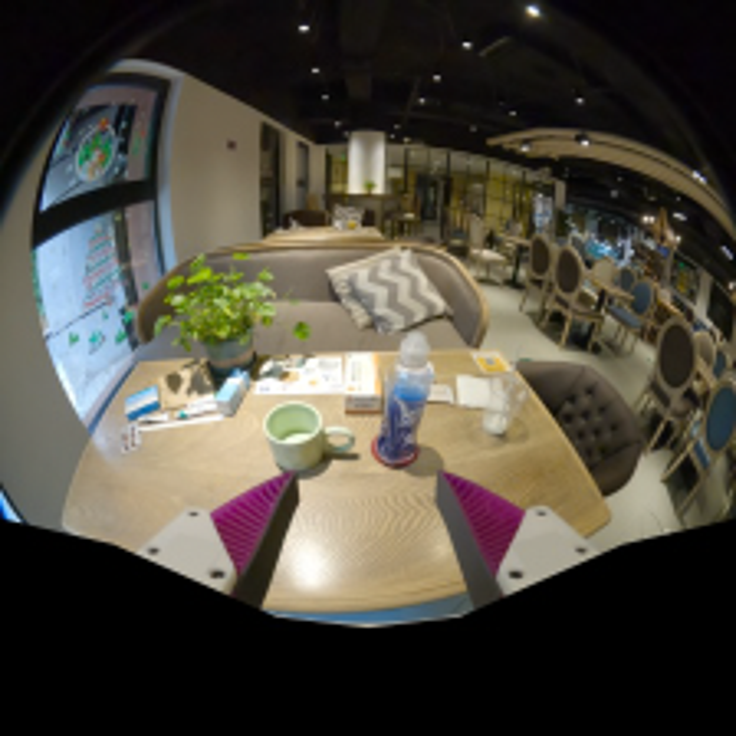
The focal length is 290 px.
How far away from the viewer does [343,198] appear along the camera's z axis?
405.7 cm

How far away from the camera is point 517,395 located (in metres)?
0.514

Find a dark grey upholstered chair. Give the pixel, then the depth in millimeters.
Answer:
(593,418), 775 millimeters

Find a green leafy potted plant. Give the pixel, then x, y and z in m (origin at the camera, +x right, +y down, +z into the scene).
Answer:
[218,310], at (-0.335, -0.124, 0.565)

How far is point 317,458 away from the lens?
0.477m

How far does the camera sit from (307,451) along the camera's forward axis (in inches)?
17.72

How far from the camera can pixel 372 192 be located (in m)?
4.493

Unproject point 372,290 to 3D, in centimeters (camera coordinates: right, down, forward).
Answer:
(1.5, -37.2, 138.1)

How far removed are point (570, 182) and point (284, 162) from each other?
6119 millimetres

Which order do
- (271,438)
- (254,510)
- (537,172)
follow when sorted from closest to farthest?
(254,510), (271,438), (537,172)

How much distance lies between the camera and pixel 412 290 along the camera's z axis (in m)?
1.401

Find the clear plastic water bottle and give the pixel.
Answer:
[405,405]

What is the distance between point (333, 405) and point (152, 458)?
1.391ft

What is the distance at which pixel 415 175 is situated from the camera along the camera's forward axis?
5.161m

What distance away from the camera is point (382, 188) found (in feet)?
14.799

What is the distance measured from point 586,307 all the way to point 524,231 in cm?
486.0

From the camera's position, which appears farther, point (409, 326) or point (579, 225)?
point (579, 225)

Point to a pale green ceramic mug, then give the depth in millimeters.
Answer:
[297, 425], 527 millimeters

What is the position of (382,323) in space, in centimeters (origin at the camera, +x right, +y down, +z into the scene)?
(6.2, -20.6, 137.2)

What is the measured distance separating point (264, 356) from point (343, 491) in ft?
1.545

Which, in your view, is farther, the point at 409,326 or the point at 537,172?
the point at 537,172
